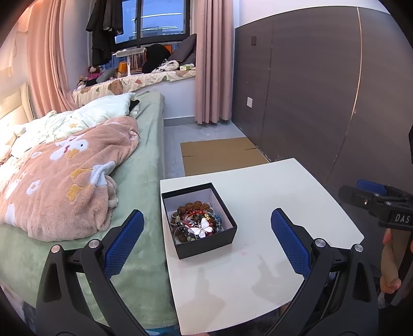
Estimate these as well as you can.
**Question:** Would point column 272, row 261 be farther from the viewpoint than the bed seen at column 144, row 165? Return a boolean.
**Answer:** False

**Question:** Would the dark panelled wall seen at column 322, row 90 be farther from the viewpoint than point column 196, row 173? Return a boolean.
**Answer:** False

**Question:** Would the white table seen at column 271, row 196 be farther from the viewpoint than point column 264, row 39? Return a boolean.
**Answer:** False

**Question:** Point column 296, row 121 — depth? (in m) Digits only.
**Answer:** 0.879

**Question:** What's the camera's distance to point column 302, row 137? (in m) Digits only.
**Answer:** 0.840

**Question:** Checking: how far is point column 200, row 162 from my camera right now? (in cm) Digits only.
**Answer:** 126.4

